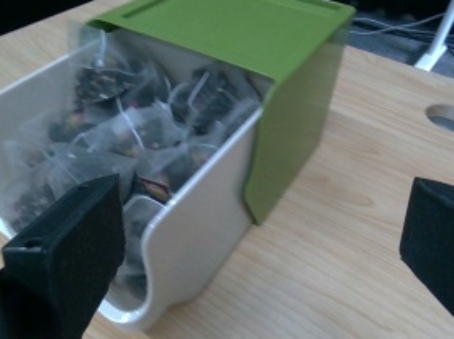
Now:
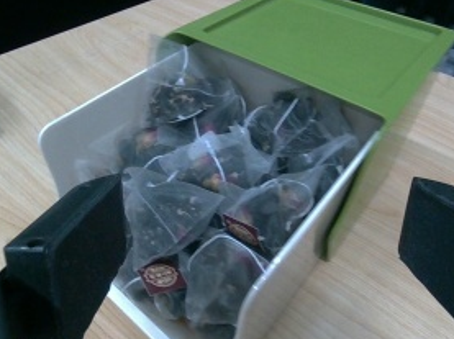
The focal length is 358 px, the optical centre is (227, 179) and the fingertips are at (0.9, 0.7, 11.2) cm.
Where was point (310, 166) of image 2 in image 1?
[219, 129]
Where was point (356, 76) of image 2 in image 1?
[258, 48]
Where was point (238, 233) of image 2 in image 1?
[154, 193]
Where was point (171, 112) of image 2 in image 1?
[95, 92]
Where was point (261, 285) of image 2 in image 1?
[157, 224]
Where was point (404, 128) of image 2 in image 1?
[319, 98]
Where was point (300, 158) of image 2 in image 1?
[213, 125]
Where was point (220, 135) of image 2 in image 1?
[139, 109]
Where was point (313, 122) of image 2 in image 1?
[222, 91]
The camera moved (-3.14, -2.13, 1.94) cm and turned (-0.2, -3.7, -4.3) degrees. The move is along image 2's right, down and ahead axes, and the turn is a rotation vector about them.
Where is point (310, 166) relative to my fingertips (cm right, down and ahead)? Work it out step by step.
Match in image 1: (219, 129)
Lens distortion: small
With the camera's turn undone = (219, 129) rotated by (0.2, 3.7, 4.3) degrees = (246, 128)
Shift in x = 246 - 310 = -64 px
Pixels from centre = 246 - 227 = 19 px
Depth = (focal length * move right - pixels from centre * move ahead) / shift = (358 * (-3.14) - 19 * 1.94) / (-64) = (-1124.12 - 36.86) / (-64) = -1160.98 / (-64) = 18.1 cm
Right of the camera = (x - centre x) * depth / focal length = (310 - 227) * 18.1 / 358 = 4.2 cm
Down from the camera = (y - centre y) * depth / focal length = (166 - 179) * 18.1 / 358 = -0.7 cm
Offset = (right, down, depth) - fingertips = (4.2, -0.7, 18.1) - (0.9, 0.7, 11.2) = (3.3, -1.4, 6.9) cm
Between the fingers? no
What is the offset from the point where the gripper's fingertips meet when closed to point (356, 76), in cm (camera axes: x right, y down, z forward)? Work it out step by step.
Match in image 1: (258, 48)
Lens distortion: small
With the camera's turn undone = (258, 48) rotated by (0.2, 3.7, 4.3) degrees = (291, 49)
Shift in x = 291 - 356 = -65 px
Pixels from centre = 291 - 227 = 64 px
Depth = (focal length * move right - pixels from centre * move ahead) / shift = (358 * (-3.14) - 64 * 1.94) / (-65) = (-1124.12 - 124.16) / (-65) = -1248.28 / (-65) = 19.2 cm
Right of the camera = (x - centre x) * depth / focal length = (356 - 227) * 19.2 / 358 = 6.9 cm
Down from the camera = (y - centre y) * depth / focal length = (76 - 179) * 19.2 / 358 = -5.5 cm
Offset = (right, down, depth) - fingertips = (6.9, -5.5, 19.2) - (0.9, 0.7, 11.2) = (6.0, -6.2, 8.0) cm
Between the fingers? no
